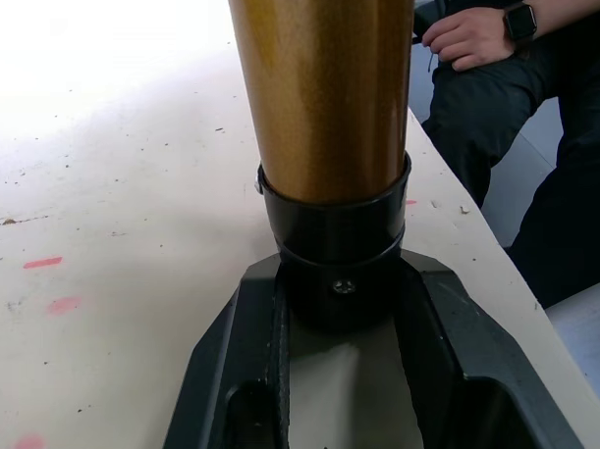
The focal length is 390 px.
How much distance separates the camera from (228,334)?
0.065 m

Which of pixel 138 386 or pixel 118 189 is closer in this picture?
pixel 138 386

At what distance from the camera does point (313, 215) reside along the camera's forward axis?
0.219 ft

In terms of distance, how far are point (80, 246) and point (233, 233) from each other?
4.8 centimetres

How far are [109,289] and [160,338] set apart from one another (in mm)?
24

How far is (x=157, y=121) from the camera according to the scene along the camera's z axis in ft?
0.536

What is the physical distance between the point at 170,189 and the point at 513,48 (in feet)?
2.283

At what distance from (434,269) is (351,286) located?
0.017 m

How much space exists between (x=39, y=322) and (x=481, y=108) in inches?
26.67

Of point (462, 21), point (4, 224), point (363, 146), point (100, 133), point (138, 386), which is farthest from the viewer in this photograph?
point (462, 21)

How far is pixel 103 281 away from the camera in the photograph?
0.109 m

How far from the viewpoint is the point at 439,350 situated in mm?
63

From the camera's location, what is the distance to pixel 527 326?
93mm

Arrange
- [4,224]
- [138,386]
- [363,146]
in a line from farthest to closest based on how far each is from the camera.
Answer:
[4,224] > [138,386] > [363,146]

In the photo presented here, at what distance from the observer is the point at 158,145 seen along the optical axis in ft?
0.495

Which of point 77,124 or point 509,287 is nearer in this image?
point 509,287

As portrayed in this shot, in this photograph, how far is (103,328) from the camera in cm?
9.9

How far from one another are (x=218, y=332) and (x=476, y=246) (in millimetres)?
78

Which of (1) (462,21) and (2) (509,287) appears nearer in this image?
(2) (509,287)

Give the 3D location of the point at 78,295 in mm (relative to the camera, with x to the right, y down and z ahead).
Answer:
(-62, 20, 107)

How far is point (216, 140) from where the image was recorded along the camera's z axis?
0.151 m

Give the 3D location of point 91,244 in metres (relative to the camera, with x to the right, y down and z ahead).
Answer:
(-0.065, 0.006, 0.119)

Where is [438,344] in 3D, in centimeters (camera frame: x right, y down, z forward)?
(2.3, 2.0, 6.3)
